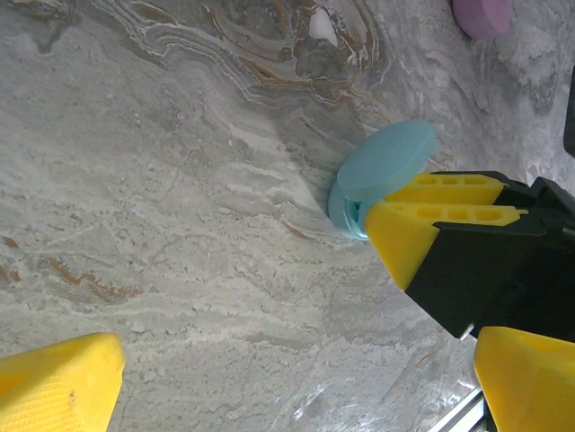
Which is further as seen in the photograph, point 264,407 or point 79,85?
point 264,407

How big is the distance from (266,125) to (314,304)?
0.100 metres

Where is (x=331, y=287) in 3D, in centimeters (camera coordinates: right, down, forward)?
(2.3, 4.1, 20.7)

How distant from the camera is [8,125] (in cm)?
10.9

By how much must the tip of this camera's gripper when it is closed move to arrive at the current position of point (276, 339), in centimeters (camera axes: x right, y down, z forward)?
(-0.9, 2.9, 8.9)

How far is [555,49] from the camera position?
1.528ft

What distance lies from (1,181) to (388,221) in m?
0.145

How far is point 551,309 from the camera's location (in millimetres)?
141

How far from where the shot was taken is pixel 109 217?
0.128m

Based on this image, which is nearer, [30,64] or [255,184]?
[30,64]

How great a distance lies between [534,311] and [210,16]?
185 mm

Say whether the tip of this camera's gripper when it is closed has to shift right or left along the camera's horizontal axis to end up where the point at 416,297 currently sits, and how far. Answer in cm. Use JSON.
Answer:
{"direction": "right", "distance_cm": 5.4}

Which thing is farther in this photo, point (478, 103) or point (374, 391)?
point (478, 103)

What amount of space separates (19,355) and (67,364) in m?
0.014

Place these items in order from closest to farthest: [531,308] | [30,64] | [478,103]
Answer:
[30,64] → [531,308] → [478,103]

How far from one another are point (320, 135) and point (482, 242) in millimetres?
99

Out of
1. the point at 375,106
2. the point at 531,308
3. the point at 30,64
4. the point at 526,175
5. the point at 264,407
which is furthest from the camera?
the point at 526,175

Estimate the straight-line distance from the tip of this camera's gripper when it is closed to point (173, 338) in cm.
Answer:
7.5

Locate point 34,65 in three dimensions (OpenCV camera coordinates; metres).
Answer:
(-0.083, -0.049, 0.112)

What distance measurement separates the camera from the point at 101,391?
84 mm

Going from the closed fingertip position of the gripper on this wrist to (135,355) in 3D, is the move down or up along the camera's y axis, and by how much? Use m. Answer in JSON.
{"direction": "down", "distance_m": 0.019}

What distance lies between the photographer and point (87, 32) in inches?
4.77

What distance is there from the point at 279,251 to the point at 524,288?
11.0cm

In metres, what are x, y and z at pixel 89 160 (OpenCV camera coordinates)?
(-0.072, -0.020, 0.124)

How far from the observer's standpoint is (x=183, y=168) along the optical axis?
14.6cm

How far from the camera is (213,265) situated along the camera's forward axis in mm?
157

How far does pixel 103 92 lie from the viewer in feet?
0.411
